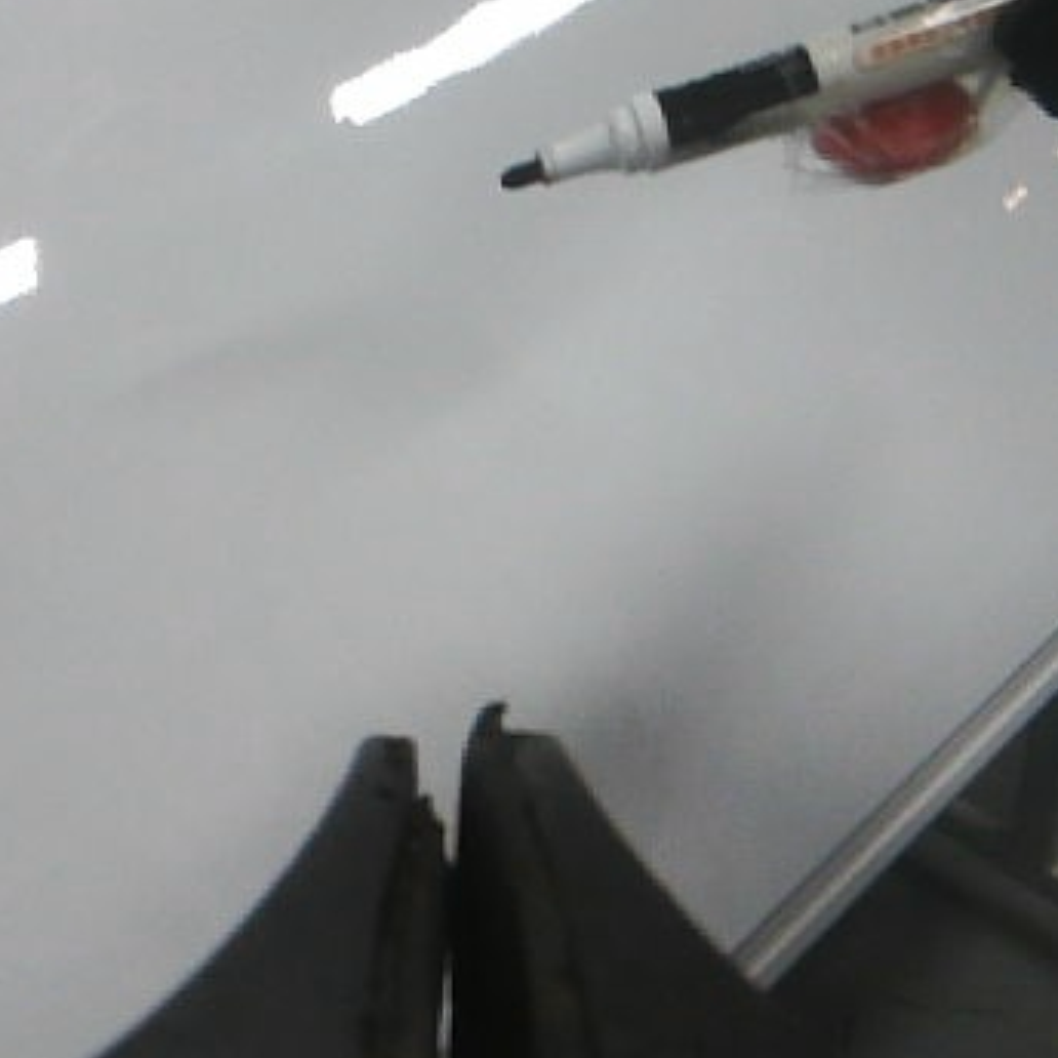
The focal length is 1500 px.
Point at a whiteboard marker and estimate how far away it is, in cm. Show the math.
Position in the image: (936, 41)
Edge pixels: (501, 182), (995, 20)
Span in the image = sqrt((995 - 501)^2 + (182 - 20)^2) = 520 px
True span: about 9.1 cm
Depth = focal length * true span / span in the image = 1500 * 9.1 / 520 = 26.2 cm
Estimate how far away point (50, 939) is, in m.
0.363
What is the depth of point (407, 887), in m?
0.100
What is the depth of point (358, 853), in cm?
10.2
